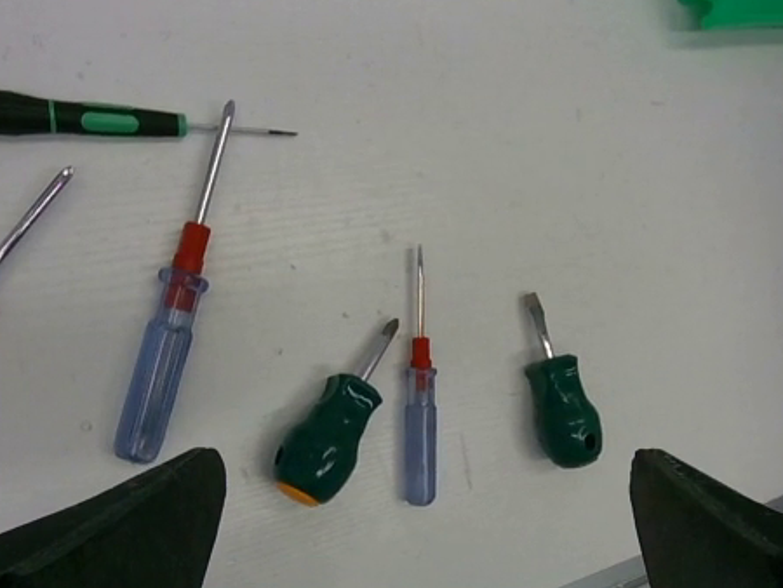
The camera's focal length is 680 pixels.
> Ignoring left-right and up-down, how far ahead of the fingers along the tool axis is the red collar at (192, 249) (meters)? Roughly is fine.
0.14 meters
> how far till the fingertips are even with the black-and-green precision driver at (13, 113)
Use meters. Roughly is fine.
0.16 meters
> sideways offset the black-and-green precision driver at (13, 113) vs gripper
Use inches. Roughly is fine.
6 inches left
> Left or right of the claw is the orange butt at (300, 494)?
left
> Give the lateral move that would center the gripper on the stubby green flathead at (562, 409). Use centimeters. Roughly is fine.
6 centimeters right
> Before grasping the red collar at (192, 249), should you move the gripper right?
no
